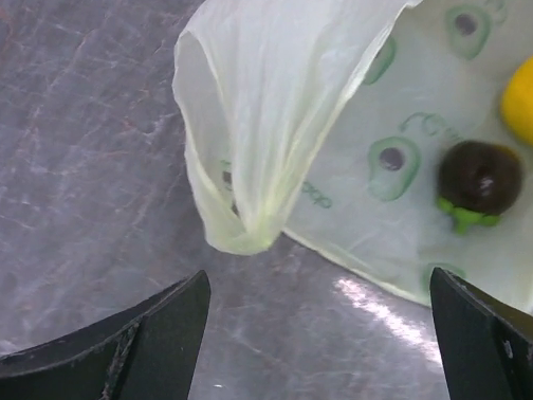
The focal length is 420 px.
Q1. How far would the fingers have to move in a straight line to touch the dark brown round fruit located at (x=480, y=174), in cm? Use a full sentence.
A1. Right now, the dark brown round fruit located at (x=480, y=174) is 21 cm from the gripper tips.

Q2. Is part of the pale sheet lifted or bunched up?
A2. Yes, it is.

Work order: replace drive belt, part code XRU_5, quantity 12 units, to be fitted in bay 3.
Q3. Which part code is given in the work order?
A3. The part code given is XRU_5.

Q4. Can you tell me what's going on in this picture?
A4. A gripper's two dark fingers reach toward a pale cloth or sheet with green avocado-like prints, partly folded up, with a dark round fruit-like object and a yellow object lying on it.

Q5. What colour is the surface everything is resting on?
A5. Grey

